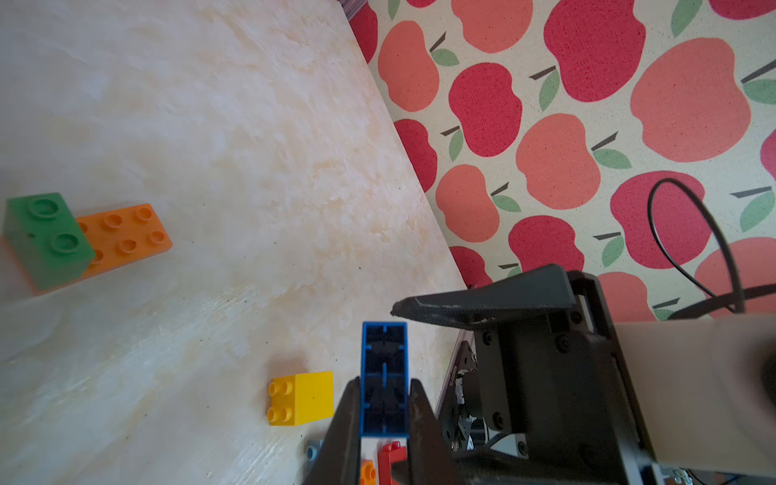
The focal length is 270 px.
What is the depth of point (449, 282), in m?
0.59
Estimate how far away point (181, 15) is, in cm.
26.9
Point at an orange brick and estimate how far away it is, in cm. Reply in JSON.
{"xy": [127, 236], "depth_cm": 17.0}
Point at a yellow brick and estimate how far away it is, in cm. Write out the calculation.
Location: (303, 393)
Opposite edges: (271, 402), (333, 396)
Apparent size = √((333 - 271)² + (402 - 396)²) = 62 px
Actual size ≈ 4.7 cm
Depth = focal length × actual size / apparent size = 270 × 4.7 / 62 = 20.5 cm
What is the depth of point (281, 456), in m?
0.21
